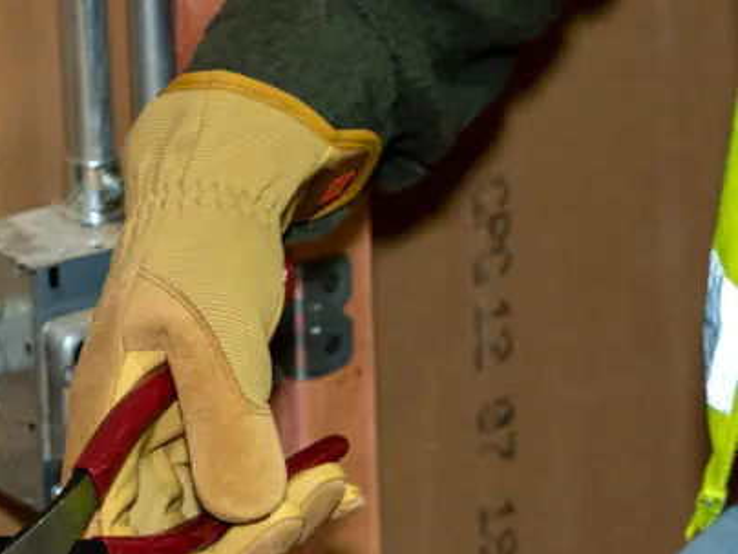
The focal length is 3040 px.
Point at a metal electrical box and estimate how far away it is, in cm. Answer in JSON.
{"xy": [26, 342], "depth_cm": 132.5}
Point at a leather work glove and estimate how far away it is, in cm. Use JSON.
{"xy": [212, 319], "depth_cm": 121.3}
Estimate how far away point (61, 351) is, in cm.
131.3
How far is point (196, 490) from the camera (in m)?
1.24
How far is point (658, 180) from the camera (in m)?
1.62
